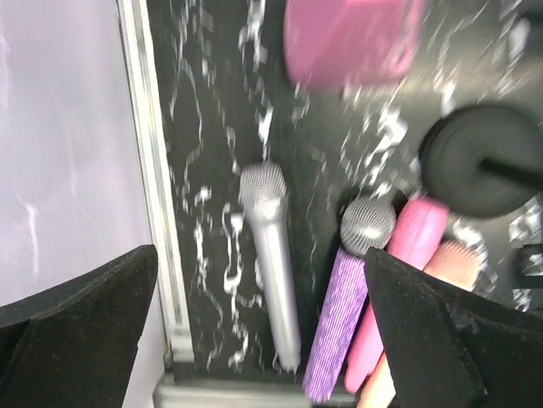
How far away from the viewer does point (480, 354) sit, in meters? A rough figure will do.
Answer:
0.07 meters.
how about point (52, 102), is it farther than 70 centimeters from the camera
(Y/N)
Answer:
N.
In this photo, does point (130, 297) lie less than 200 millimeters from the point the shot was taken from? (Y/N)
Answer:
Y.
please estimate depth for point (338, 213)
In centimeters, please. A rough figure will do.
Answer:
38 centimeters.
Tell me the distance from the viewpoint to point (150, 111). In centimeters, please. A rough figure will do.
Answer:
38 centimeters.
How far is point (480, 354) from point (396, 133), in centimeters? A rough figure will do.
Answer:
31 centimeters.
